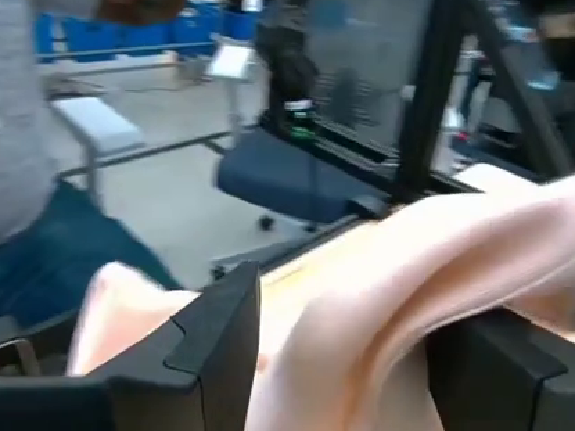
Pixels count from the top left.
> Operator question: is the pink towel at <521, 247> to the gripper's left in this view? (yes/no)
No
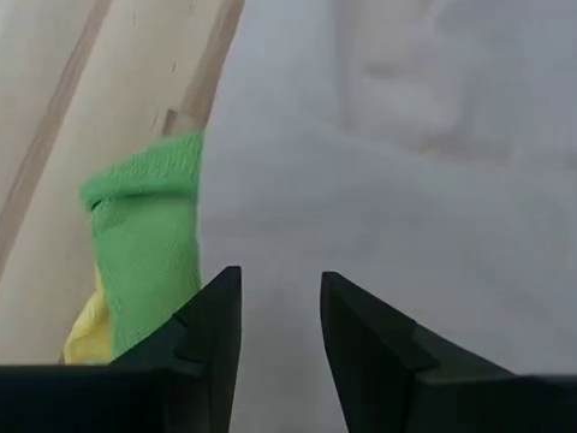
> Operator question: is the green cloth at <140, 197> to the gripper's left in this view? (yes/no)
Yes
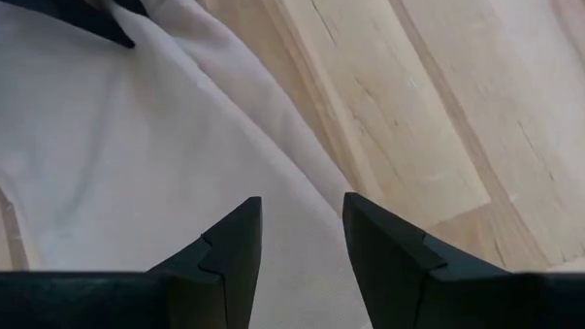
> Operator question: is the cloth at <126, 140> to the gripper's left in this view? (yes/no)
Yes
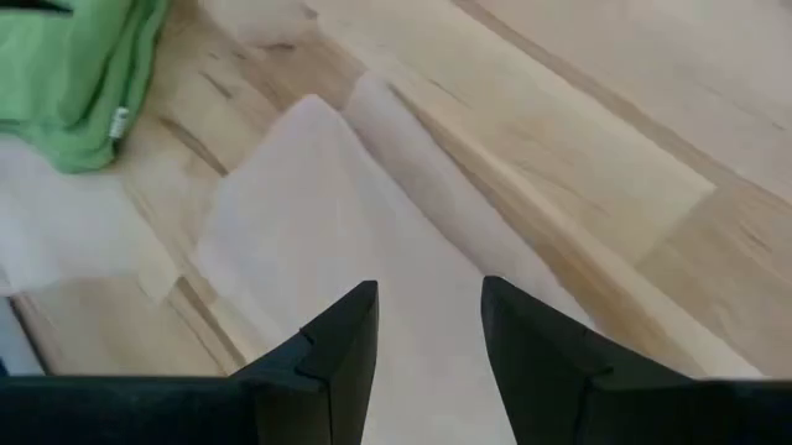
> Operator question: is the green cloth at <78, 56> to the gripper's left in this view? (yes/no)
Yes
